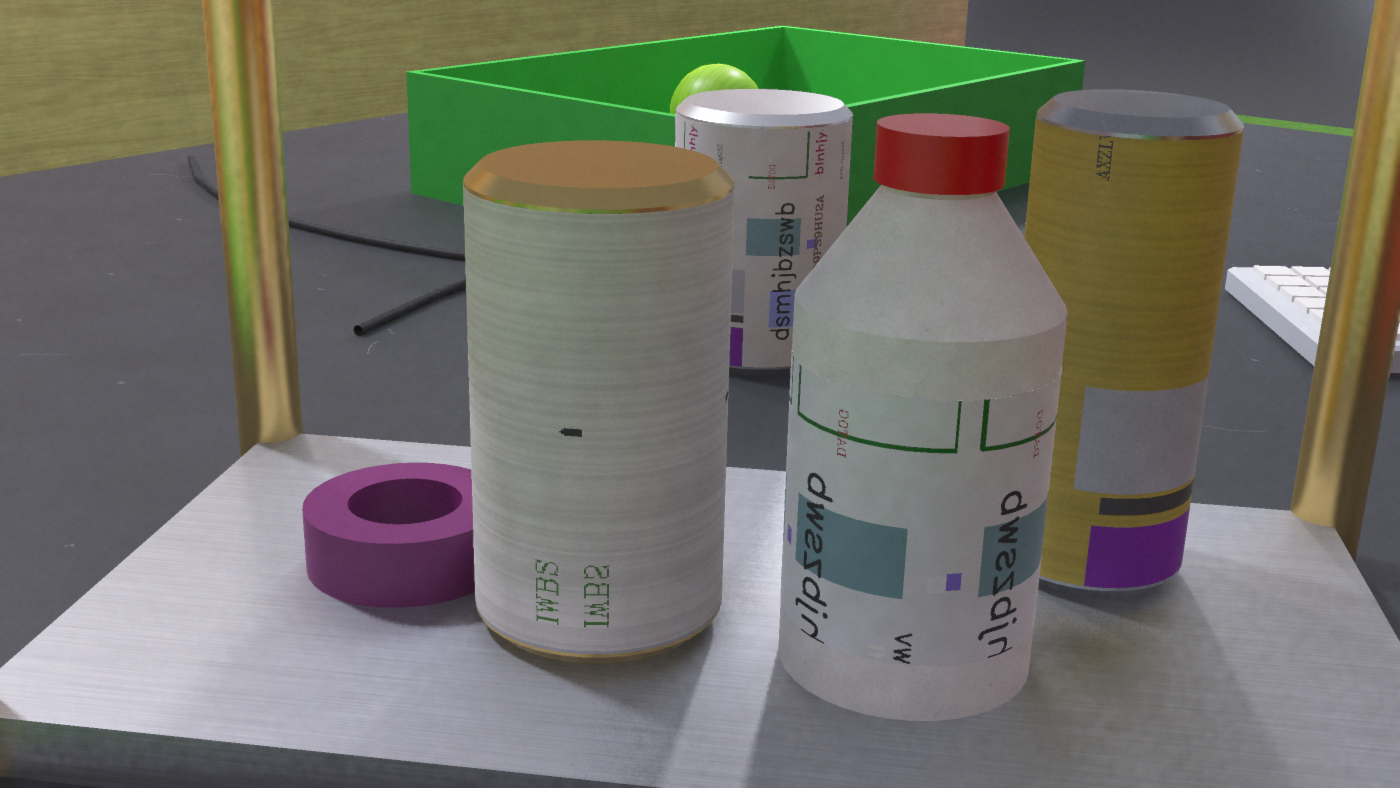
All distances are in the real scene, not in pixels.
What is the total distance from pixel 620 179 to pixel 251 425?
22.1cm

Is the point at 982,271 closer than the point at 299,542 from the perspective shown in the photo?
Yes

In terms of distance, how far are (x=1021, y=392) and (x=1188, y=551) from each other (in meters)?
0.14

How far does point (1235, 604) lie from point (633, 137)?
0.48 m

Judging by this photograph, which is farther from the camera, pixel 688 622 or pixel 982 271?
pixel 688 622

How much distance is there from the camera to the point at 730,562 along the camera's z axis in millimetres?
447

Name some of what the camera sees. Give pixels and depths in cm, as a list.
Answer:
- can (1129,321): 40.0 cm

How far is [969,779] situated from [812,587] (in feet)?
0.19

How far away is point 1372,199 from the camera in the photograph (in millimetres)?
447

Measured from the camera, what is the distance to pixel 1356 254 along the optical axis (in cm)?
45.4

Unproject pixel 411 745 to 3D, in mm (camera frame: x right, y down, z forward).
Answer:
(-66, 81, 354)

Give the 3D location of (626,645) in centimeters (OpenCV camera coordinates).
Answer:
(-1.8, 6.3, 38.6)

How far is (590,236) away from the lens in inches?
13.74

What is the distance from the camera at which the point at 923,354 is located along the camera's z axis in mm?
338

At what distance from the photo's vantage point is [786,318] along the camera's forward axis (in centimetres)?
64.1

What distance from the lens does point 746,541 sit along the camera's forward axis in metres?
0.46

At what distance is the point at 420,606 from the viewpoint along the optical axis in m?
0.42

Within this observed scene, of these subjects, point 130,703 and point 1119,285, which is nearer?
point 130,703
